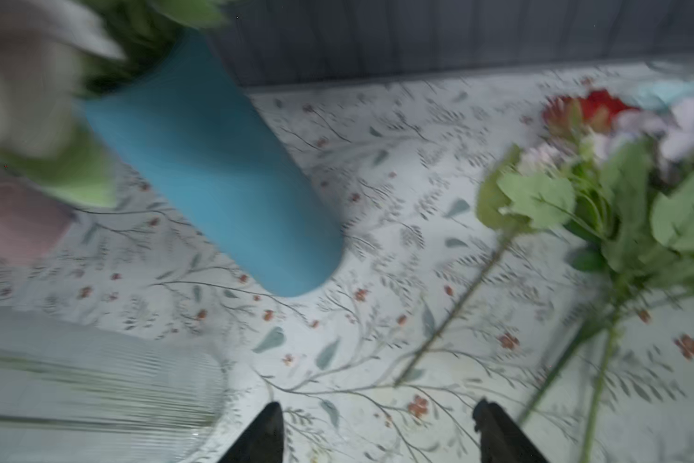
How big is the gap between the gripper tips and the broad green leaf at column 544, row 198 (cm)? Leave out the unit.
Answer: 24.1
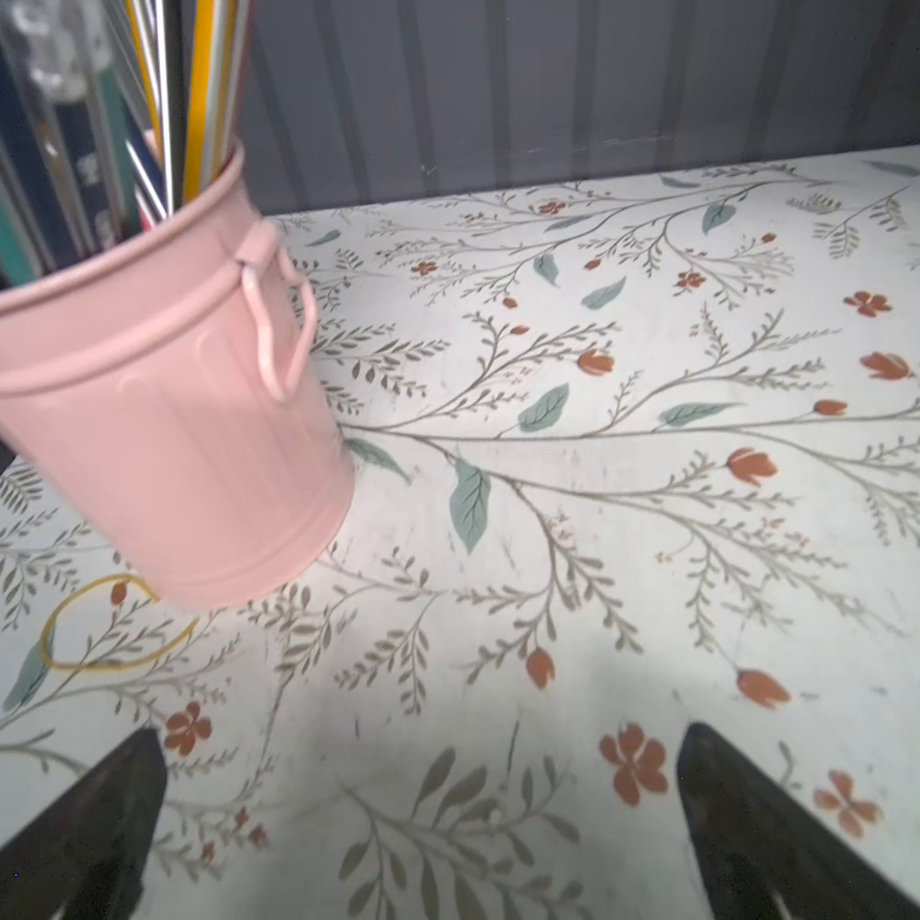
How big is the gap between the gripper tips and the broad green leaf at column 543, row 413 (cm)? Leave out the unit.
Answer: 14.8
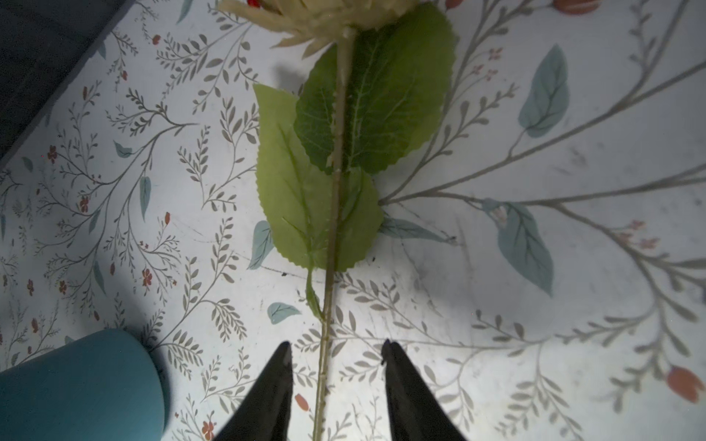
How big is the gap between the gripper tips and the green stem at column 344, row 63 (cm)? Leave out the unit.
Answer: 10.8
